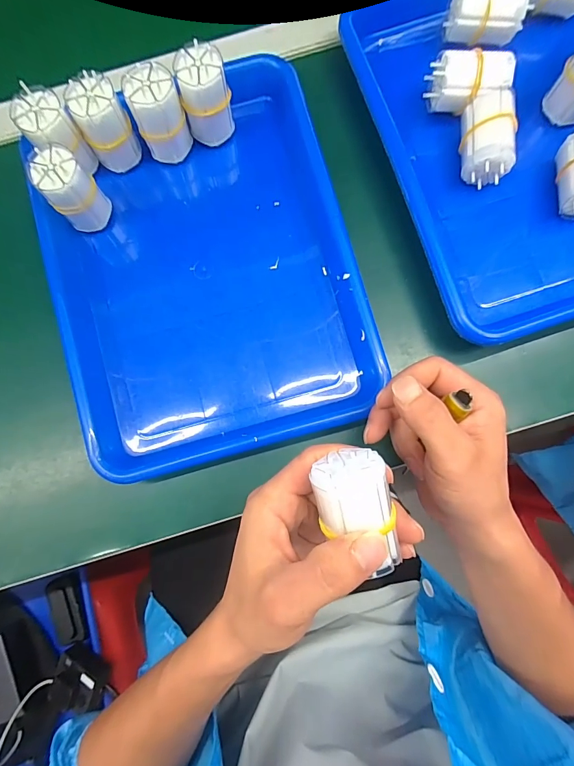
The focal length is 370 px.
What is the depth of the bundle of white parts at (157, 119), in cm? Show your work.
Edges: (140, 62), (175, 164)
Actual size ≈ 9.0 cm
Size in pixels = sqrt((175 - 140)^2 + (164 - 62)^2) = 108 px
Depth = focal length * actual size / size in pixels = 370 * 9.0 / 108 = 30.8 cm
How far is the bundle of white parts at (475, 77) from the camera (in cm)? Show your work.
Edges: (424, 78), (513, 78)
Actual size ≈ 7.5 cm
Size in pixels = 513 - 424 = 89 px
Depth = focal length * actual size / size in pixels = 370 * 7.5 / 89 = 31.2 cm
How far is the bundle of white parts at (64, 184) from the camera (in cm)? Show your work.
Edges: (35, 151), (105, 228)
Actual size ≈ 8.6 cm
Size in pixels = sqrt((105 - 35)^2 + (228 - 151)^2) = 104 px
Depth = focal length * actual size / size in pixels = 370 * 8.6 / 104 = 30.6 cm
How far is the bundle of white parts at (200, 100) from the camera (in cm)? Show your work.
Edges: (194, 41), (220, 145)
Actual size ≈ 9.2 cm
Size in pixels = sqrt((220 - 194)^2 + (145 - 41)^2) = 107 px
Depth = focal length * actual size / size in pixels = 370 * 9.2 / 107 = 31.8 cm
